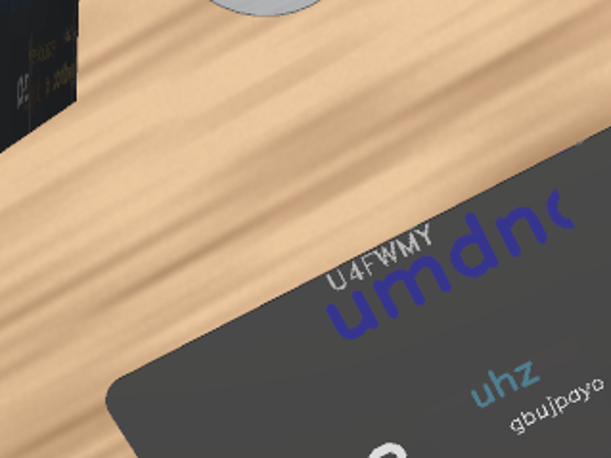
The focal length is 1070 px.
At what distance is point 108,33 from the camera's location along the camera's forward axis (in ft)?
0.413

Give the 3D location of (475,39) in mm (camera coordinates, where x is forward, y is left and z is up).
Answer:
(126, -20, 23)

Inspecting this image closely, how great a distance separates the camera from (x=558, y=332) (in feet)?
0.443

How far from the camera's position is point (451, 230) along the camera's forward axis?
0.131 meters

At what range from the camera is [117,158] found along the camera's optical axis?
0.426 ft

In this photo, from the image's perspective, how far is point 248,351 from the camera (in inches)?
5.32

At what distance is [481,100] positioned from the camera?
5.05 inches

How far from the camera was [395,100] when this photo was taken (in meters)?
0.128

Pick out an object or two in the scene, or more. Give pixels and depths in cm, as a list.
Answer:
- card (489, 395): 13.7 cm

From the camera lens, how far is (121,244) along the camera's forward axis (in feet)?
0.435
